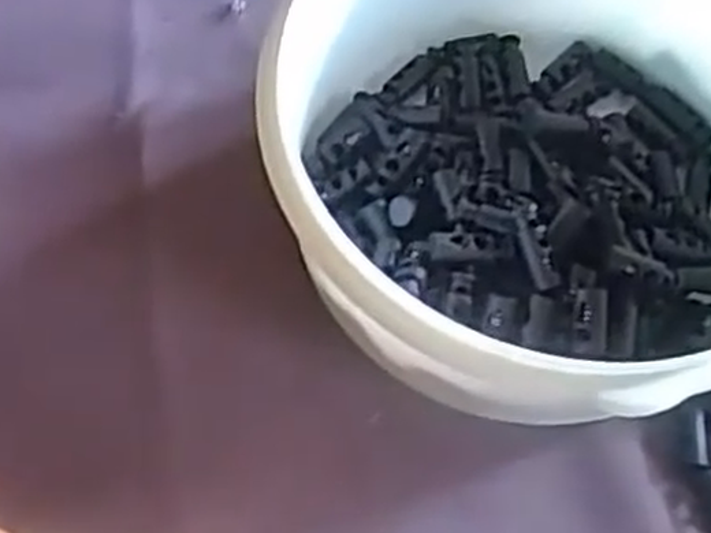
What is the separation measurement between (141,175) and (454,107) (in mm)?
107

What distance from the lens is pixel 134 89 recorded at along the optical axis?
347 mm

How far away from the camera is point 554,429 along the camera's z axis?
308mm

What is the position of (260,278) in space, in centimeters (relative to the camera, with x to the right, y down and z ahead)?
(-3.0, 0.4, 32.9)

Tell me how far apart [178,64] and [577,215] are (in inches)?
5.83

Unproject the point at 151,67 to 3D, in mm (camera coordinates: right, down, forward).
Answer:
(-70, -68, 352)

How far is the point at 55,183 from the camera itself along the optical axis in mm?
336

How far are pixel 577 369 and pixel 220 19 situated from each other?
194 millimetres

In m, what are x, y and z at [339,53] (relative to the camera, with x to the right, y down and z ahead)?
(-0.005, -0.069, 0.334)

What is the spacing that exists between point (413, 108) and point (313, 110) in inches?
1.32

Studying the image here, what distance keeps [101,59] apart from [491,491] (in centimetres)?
19.0

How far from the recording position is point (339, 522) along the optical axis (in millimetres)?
297

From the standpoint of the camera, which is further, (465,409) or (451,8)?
(451,8)

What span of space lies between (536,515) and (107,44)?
208mm

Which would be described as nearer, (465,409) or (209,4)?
(465,409)

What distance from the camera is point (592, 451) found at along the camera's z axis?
30.8 cm

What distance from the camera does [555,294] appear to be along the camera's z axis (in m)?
0.294

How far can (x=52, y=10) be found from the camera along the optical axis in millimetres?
355

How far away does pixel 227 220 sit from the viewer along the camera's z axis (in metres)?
0.335

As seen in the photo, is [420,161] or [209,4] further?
[209,4]

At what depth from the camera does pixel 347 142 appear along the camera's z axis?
329 mm
